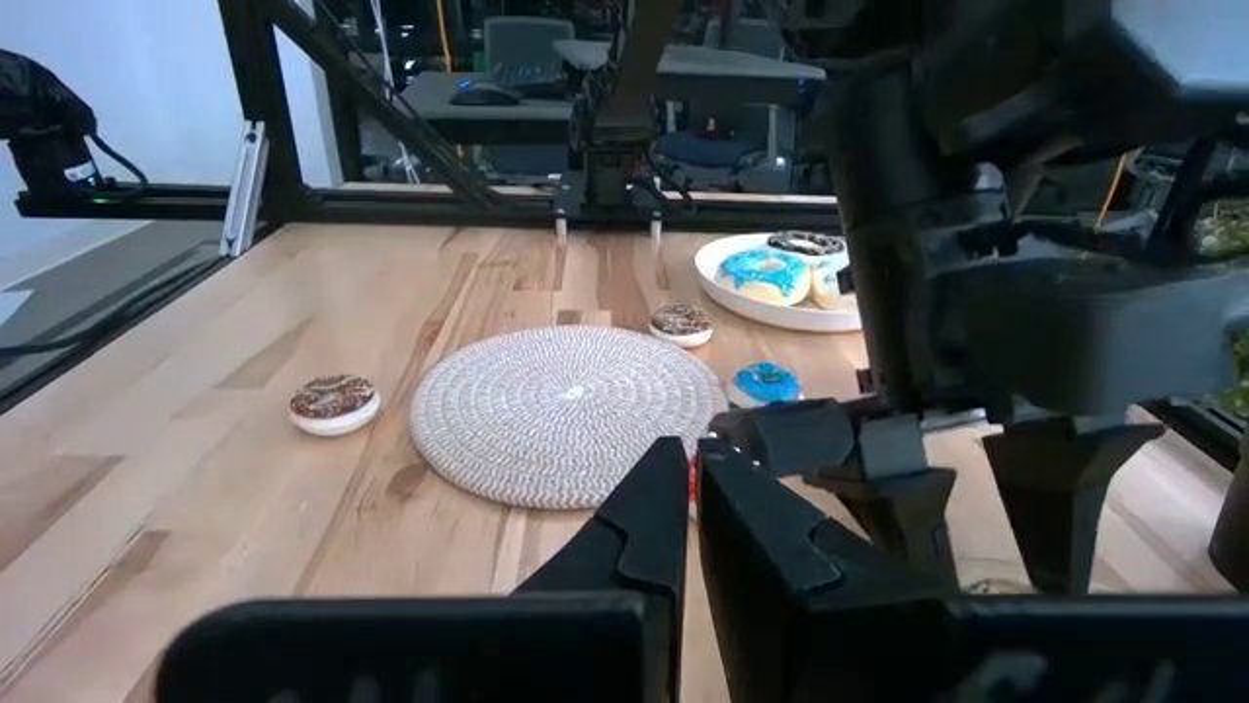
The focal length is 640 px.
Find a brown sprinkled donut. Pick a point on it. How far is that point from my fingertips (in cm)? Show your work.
Where the fingertips would meet: at (698, 462), depth ≈ 10.9 cm
Brown sprinkled donut: at (332, 397), depth ≈ 37.3 cm
Ahead = object depth - fingertip depth = 37.3 - 10.9 = 26.4 cm
Right of the fingertips ≈ -19.0 cm
Down from the fingertips ≈ 0.7 cm
Distance = √(ahead² + right² + down²) = √(26.4² + (-19.0)² + 0.7²) = 32.5 cm
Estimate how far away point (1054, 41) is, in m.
0.155
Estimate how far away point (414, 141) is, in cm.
71.2
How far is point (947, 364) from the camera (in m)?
0.208
